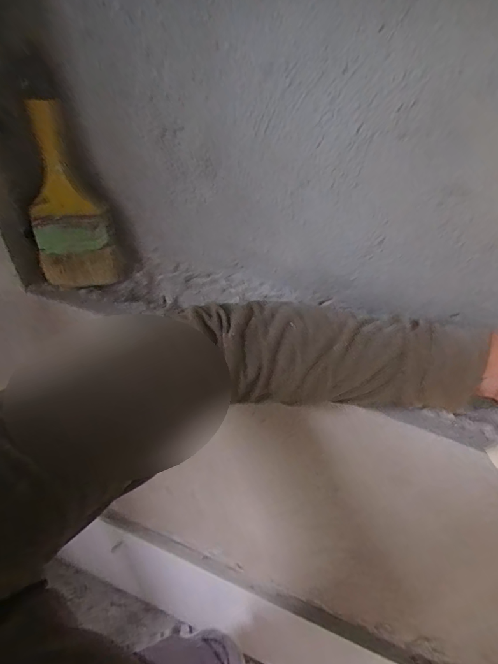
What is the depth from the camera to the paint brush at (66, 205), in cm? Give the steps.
Opposite edges: (26, 99), (93, 286)
Real span parallel to the image plane ~ 20.4 cm
Span in the image = sqrt((93 - 26)**2 + (286 - 99)**2) = 199 px
Focal length ~ 410 px
Depth = focal length * real span / span in the image = 410 * 20.4 / 199 = 42.0 cm
